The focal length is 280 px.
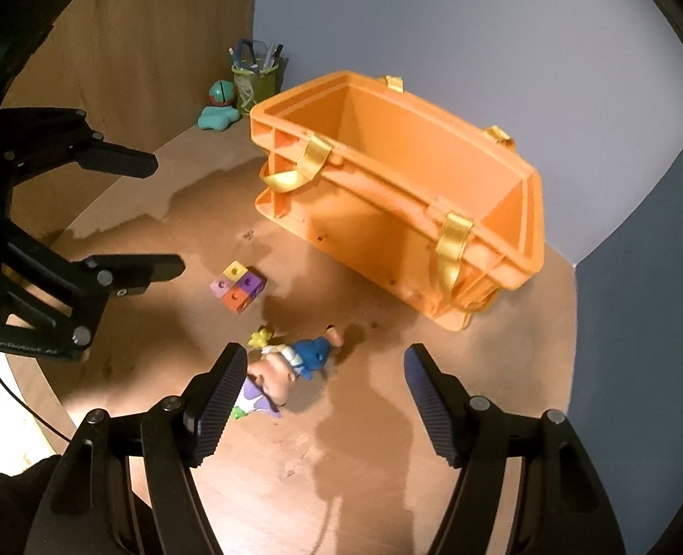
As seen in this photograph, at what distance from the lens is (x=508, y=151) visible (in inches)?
10.60

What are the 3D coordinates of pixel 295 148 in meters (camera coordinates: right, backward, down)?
(-0.041, -0.232, -0.117)

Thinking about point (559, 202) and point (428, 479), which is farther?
point (559, 202)

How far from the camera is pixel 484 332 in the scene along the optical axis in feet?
1.025

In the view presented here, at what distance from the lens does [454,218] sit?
0.191 meters

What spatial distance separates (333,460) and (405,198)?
0.773ft

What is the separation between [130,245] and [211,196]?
0.136 metres

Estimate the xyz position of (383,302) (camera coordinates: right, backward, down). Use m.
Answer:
(0.047, -0.312, 0.028)

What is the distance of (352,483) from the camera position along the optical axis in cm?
20.6

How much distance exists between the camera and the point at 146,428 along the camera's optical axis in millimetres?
58

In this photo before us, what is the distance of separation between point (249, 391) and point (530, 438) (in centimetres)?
20.0

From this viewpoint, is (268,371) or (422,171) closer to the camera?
(268,371)

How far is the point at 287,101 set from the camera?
24.2 cm

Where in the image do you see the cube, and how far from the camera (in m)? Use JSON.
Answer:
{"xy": [244, 283], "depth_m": 0.283}

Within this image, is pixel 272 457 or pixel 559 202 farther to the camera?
pixel 559 202

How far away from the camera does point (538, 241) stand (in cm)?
20.0

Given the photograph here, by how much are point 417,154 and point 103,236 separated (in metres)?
0.457

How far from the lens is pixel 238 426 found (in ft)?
0.715
